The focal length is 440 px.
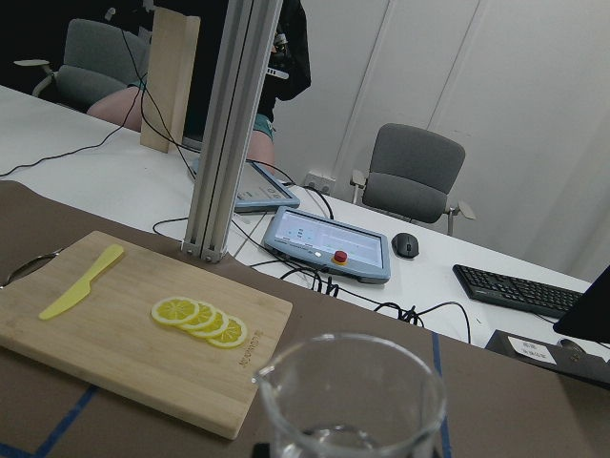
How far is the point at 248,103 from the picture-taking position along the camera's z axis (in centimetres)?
59.9

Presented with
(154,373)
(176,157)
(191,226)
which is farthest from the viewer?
(176,157)

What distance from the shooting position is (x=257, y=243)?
3.350 feet

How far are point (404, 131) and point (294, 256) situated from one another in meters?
1.331

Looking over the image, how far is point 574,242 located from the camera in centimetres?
231.2

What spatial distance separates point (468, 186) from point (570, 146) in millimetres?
557

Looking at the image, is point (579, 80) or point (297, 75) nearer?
point (297, 75)

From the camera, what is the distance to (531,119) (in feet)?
7.732

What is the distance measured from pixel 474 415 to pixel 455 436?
56 millimetres

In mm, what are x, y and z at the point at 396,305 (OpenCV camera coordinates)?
(166, 144, 814)

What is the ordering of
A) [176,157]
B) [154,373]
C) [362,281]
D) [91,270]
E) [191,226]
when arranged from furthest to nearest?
[176,157]
[362,281]
[191,226]
[91,270]
[154,373]

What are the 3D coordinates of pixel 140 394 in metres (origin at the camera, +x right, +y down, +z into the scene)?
(-0.172, 0.174, 0.459)

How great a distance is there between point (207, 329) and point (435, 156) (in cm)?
180.6

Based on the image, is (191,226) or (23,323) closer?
(23,323)

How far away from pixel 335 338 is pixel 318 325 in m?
0.519

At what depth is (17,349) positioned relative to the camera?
471 mm

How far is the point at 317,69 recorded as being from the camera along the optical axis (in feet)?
7.916

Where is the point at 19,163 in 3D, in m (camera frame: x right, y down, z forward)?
(-0.682, -0.152, 1.046)

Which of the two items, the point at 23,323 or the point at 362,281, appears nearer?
the point at 23,323

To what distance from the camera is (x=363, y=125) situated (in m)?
2.498

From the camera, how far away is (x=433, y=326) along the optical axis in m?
0.917

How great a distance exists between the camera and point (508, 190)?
2.536 metres
